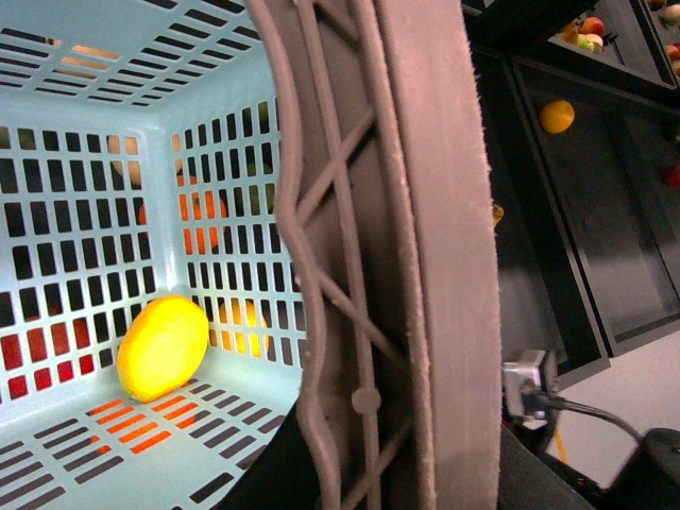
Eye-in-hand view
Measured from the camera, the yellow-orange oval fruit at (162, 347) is 29.4 centimeters away.
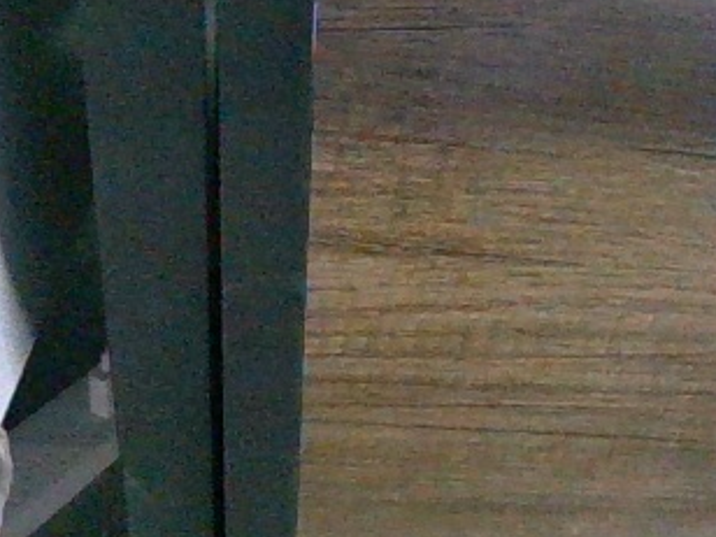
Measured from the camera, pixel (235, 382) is 34.3 centimeters away.
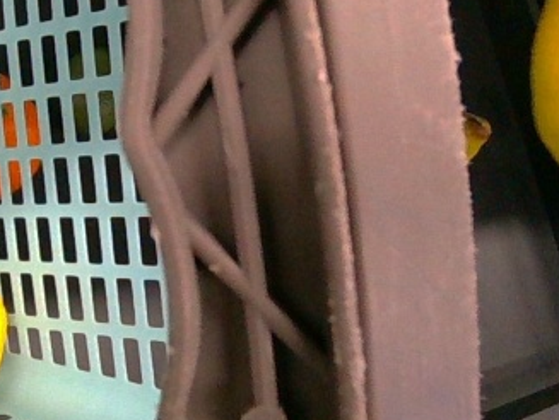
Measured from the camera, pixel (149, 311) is 29.0 centimeters away.
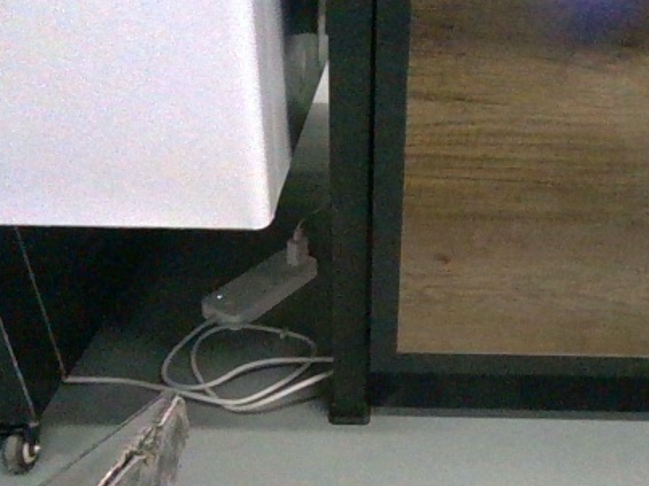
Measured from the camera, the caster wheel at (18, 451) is 78.9 centimeters away.
